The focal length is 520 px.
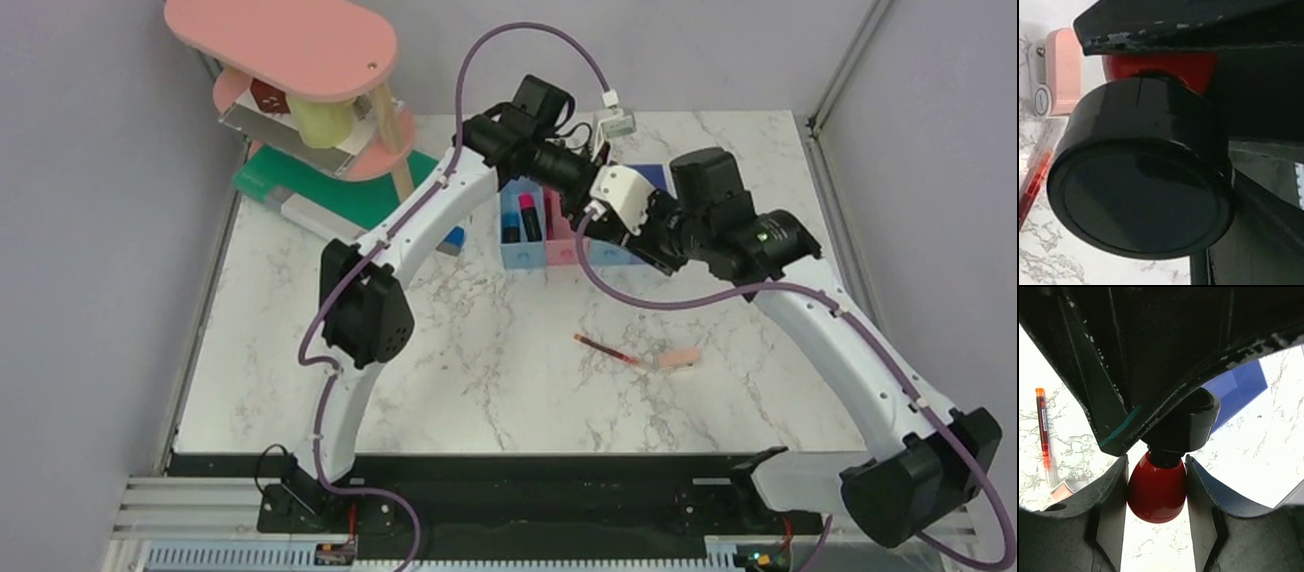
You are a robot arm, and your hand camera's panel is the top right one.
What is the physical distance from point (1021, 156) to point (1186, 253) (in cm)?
27.6

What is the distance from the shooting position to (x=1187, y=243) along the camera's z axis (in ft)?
0.398

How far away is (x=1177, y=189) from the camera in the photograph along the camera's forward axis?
11.0 cm

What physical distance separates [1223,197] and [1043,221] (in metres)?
0.292

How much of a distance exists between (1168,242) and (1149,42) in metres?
0.048

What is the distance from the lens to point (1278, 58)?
0.527 feet

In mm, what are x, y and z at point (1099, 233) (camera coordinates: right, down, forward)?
(-15, 21, 121)

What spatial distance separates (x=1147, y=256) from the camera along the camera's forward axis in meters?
0.126

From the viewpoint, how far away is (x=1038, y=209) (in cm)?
37.9

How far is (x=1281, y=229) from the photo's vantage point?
98 mm

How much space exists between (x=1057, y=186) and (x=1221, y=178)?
3.5 centimetres

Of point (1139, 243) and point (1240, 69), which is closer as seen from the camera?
point (1139, 243)

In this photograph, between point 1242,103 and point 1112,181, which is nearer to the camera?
point 1112,181

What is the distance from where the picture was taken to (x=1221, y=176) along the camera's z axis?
0.357 ft

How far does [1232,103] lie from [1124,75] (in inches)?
1.42

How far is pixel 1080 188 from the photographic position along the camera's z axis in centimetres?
11.1

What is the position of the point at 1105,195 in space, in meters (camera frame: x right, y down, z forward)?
(-0.012, 0.011, 0.112)

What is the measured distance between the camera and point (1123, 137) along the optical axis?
10.1 centimetres

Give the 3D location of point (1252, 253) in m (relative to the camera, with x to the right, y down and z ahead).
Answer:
(0.018, 0.022, 0.108)

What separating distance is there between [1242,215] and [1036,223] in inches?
11.36
